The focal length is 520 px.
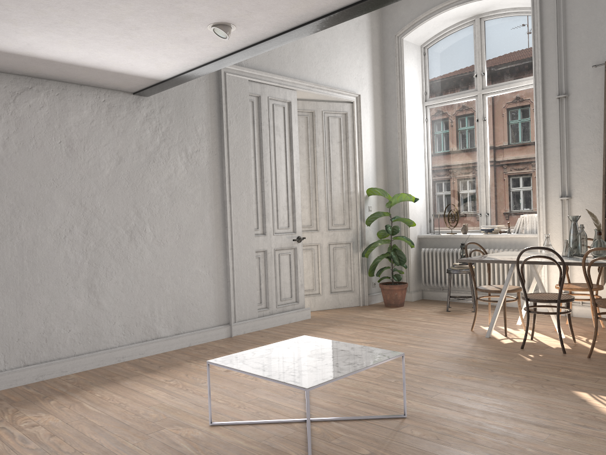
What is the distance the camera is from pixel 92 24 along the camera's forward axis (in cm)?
320

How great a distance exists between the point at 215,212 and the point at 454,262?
3435 millimetres

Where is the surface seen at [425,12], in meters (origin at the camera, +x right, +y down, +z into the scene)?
(1.67, -3.01, 7.18)

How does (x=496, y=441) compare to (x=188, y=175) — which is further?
(x=188, y=175)

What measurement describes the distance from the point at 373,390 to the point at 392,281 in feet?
11.7

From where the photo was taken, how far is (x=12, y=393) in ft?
13.0

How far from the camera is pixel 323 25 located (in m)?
3.32

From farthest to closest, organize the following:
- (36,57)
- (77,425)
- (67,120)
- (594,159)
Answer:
1. (594,159)
2. (67,120)
3. (36,57)
4. (77,425)

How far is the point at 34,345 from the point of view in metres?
4.25

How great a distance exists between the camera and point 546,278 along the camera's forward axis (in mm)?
6167

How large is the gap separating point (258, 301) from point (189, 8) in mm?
3644

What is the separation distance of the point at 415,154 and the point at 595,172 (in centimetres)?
248

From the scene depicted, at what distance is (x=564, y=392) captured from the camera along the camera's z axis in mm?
3518

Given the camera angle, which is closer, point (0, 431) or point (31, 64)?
point (0, 431)

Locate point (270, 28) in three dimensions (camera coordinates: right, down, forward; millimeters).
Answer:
(-208, -1310, 3386)

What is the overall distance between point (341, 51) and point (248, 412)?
17.1 ft

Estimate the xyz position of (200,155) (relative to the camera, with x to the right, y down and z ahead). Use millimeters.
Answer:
(-1060, -789, 5415)

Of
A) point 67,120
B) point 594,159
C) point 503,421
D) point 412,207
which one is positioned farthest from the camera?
point 412,207

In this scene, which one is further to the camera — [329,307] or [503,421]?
[329,307]

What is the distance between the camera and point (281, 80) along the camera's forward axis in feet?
20.5

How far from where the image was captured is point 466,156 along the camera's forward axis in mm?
7398

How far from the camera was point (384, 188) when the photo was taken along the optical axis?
7.70 meters

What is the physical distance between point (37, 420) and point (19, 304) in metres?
1.16
